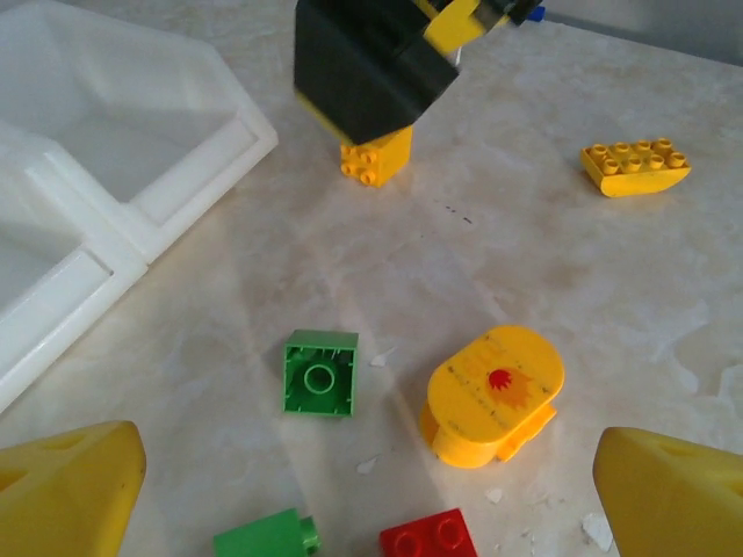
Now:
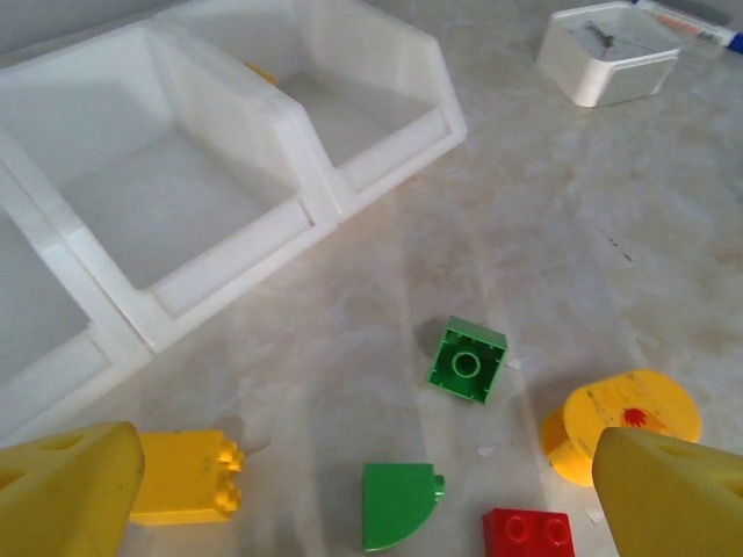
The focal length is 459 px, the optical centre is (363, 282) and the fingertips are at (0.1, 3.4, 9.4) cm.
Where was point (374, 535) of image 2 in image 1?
out of view
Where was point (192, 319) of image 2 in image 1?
out of view
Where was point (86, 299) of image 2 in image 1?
out of view
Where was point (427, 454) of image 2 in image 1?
[303, 493]
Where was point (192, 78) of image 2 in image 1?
out of view
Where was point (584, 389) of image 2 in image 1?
[444, 366]
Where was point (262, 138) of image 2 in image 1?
[22, 189]
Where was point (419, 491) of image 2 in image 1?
[289, 545]
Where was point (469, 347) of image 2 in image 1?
[320, 359]
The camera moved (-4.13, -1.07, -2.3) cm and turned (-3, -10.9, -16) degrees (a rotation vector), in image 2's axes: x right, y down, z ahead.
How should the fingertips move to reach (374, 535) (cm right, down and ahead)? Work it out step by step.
Same point in image 1: out of view, so can't triangulate
Estimated depth ≈ 17.5 cm
Right of the camera ≈ 0.4 cm
Down from the camera ≈ 9.8 cm
Offset = (right, down, depth) - fingertips = (0.4, 9.8, 17.5) - (0.1, 3.4, 9.4) = (0.3, 6.4, 8.1) cm
If I closed now, would that point be between the fingertips? no
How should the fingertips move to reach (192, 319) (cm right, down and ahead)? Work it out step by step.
Same point in image 1: out of view, so can't triangulate
Estimated depth ≈ 22.3 cm
Right of the camera = (x - centre x) × depth / focal length = (192 - 363) × 22.3 / 459 = -8.3 cm
Down from the camera = (y - centre y) × depth / focal length = (319 - 282) × 22.3 / 459 = 1.8 cm
Offset = (right, down, depth) - fingertips = (-8.3, 1.8, 22.3) - (0.1, 3.4, 9.4) = (-8.4, -1.6, 12.9) cm
If I closed now, would that point be between the fingertips? no
